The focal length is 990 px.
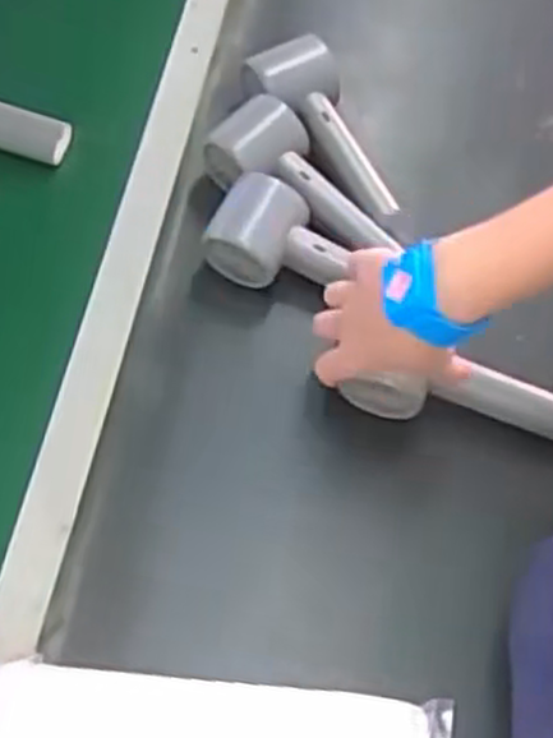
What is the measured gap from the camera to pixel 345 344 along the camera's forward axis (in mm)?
572

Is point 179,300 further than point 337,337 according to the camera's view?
Yes

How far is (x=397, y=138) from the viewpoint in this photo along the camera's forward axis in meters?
0.767

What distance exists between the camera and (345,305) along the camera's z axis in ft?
1.896

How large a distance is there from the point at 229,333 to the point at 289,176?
113 mm

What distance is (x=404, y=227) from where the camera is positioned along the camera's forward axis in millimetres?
666

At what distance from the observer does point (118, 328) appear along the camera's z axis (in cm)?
65.7

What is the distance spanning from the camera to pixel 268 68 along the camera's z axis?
67.6cm

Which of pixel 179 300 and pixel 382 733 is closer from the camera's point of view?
pixel 382 733

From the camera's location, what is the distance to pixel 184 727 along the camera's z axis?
0.568 meters

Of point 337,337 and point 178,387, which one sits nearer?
point 337,337

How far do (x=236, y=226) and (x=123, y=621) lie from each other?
0.812 ft

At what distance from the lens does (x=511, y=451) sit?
2.132 feet

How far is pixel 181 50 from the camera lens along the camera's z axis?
29.55 inches

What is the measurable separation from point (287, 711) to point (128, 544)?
138mm

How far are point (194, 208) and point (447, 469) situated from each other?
248mm

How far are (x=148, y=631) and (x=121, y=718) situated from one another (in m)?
0.050

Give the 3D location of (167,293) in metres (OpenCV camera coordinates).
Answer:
(-0.072, -0.052, 0.664)

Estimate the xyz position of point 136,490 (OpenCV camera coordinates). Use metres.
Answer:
(-0.087, 0.075, 0.635)

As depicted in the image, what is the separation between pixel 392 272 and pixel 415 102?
0.332 metres

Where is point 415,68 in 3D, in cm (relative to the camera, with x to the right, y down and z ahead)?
(11.2, -24.2, 77.3)
